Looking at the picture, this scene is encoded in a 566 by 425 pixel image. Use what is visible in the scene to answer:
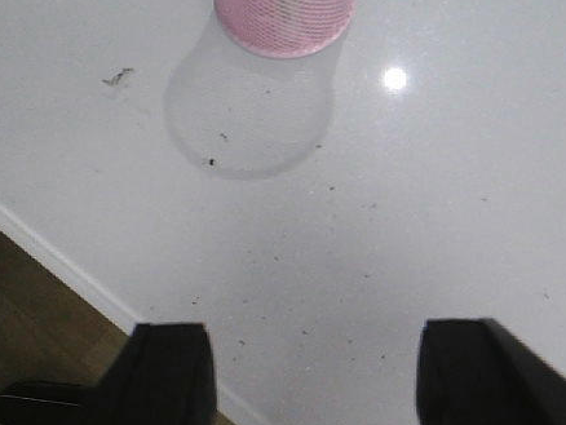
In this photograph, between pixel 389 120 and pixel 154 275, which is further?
pixel 389 120

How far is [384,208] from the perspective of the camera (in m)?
0.329

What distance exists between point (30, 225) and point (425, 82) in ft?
0.738

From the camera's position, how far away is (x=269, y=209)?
33.0 centimetres

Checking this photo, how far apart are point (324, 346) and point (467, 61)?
0.592 ft

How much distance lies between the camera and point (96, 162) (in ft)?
1.121

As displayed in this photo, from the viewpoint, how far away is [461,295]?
0.312 meters

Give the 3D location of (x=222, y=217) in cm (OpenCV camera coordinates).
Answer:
(-3.1, 0.3, 32.9)

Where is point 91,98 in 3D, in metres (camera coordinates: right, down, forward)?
(-0.106, -0.063, 0.356)

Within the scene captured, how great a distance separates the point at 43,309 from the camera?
1.099 meters

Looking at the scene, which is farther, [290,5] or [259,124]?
[259,124]

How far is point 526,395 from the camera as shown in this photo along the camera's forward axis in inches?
3.42

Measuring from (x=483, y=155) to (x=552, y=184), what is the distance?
3.8cm

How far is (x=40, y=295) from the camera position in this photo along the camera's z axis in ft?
3.631

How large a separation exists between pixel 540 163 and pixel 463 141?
0.042 metres

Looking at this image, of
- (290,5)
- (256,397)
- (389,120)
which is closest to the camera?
(256,397)

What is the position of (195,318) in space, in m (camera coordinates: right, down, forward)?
(-0.042, 0.051, 0.311)

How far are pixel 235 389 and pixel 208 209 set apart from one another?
91mm

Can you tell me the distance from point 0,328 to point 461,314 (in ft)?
3.189

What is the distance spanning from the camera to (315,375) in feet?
0.985

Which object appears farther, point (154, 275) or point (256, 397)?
point (154, 275)

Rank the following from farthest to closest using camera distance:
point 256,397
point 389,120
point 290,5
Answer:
point 389,120, point 290,5, point 256,397

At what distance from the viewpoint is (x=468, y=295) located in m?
0.312
